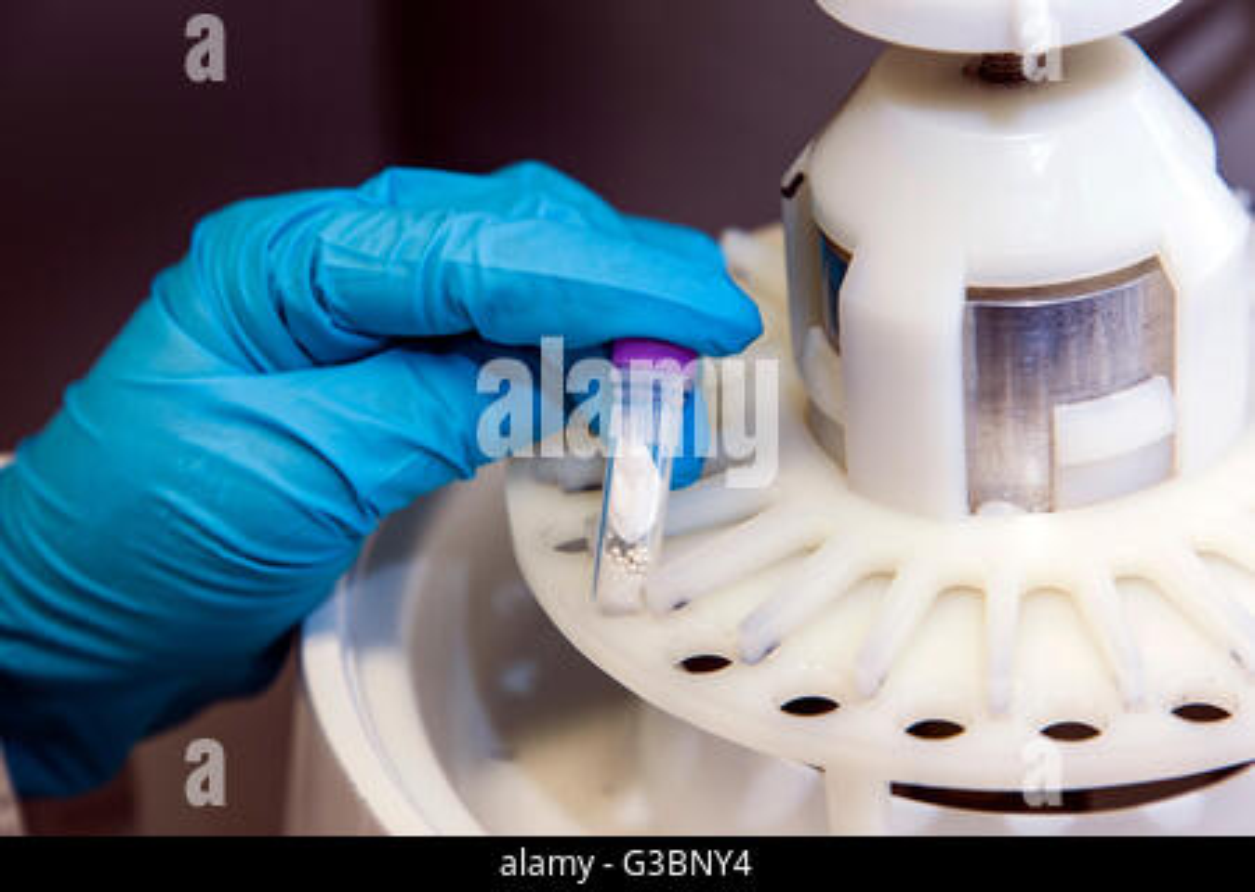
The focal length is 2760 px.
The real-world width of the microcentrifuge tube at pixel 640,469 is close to 1.1 cm.
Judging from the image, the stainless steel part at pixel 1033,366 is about 5.8 cm long.
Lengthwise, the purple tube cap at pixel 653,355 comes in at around 1.5 cm.
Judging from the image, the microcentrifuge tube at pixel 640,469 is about 4.5 cm long.
